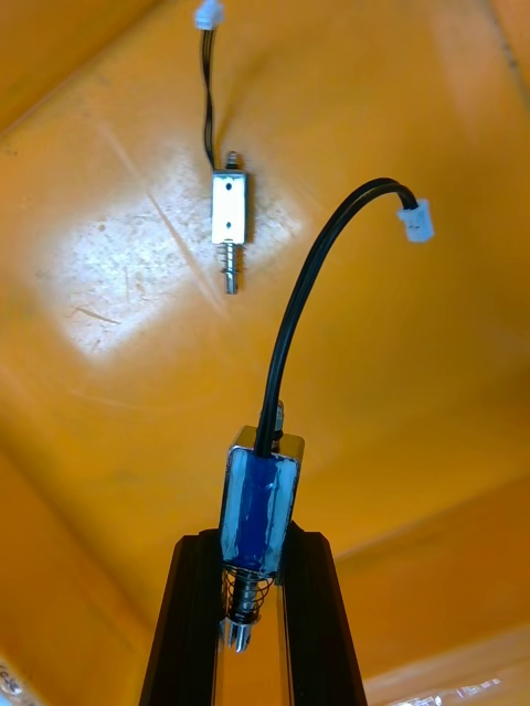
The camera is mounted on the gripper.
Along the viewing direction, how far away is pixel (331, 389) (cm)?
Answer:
21.1
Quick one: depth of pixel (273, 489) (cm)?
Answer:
9.4
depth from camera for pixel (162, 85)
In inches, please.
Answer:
7.1
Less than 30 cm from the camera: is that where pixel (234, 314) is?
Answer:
Yep.
